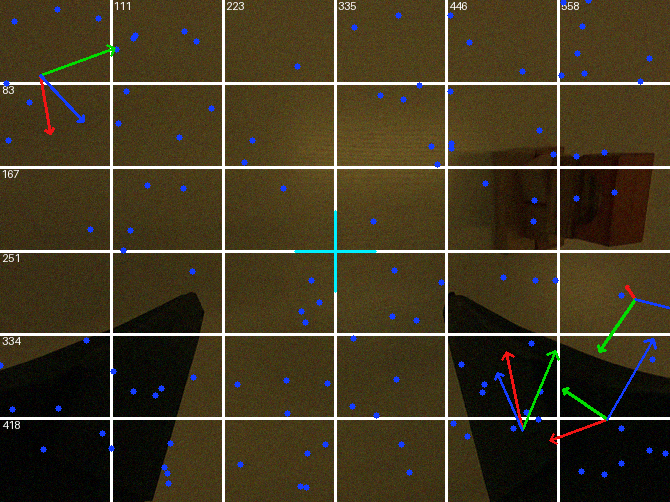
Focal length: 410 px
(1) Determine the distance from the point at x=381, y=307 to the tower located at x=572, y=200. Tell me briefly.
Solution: Just about 6.6 inches.
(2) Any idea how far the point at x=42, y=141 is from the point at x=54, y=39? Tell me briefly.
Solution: Looks like 2.5 inches.
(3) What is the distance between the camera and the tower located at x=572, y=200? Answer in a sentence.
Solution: It's 11.6 inches away.
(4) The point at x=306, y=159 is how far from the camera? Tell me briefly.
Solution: Close to 12.1 inches.
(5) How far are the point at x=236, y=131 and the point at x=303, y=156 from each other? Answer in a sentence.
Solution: I'd say 2.0 inches.
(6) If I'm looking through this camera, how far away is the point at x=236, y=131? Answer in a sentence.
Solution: Its depth is about 11.4 inches.
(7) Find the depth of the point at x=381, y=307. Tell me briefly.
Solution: Estimated at 13.9 inches.
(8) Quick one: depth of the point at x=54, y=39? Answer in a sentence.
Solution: It's 9.9 inches away.
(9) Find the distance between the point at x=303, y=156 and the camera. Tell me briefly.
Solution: Around 12.1 inches.
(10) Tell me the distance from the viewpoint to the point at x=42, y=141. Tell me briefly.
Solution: Maybe 10.3 inches.
